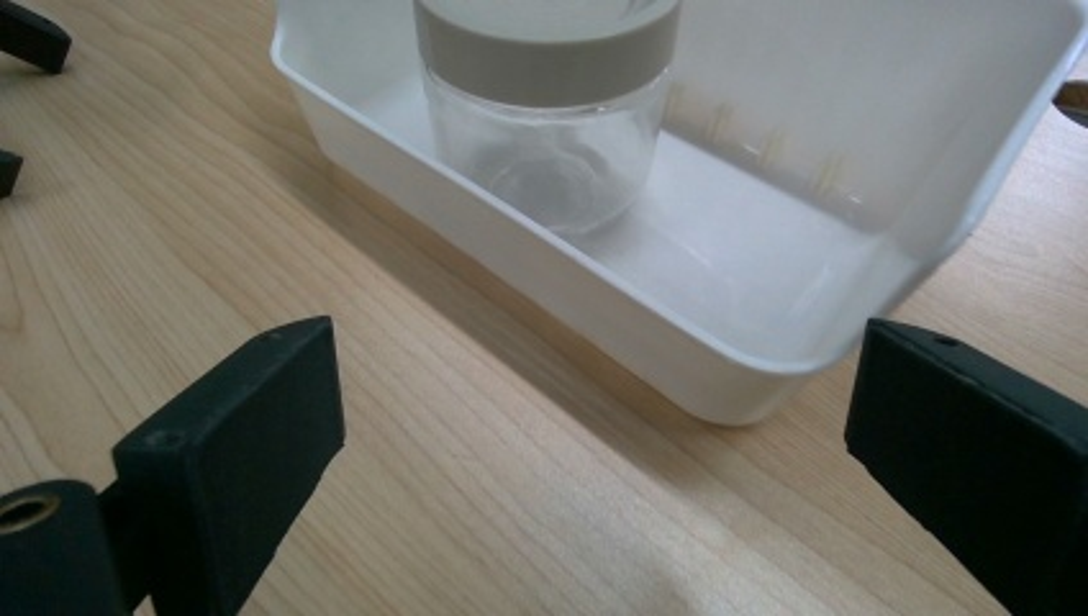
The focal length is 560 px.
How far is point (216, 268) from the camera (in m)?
0.210
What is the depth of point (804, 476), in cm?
16.5
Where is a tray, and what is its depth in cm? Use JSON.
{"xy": [717, 373], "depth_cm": 14.0}
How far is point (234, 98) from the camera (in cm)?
27.3
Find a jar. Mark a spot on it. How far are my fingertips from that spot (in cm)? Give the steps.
Where the fingertips would meet: at (586, 350), depth ~ 11.2 cm
Jar: at (545, 116), depth ~ 15.4 cm
Forward = object depth - fingertip depth = 15.4 - 11.2 = 4.2 cm
Right of the fingertips ~ -0.8 cm
Down from the fingertips ~ -6.2 cm
Total distance = sqrt(forward**2 + right**2 + down**2) = sqrt(4.2**2 + (-0.8)**2 + (-6.2)**2) = 7.5 cm
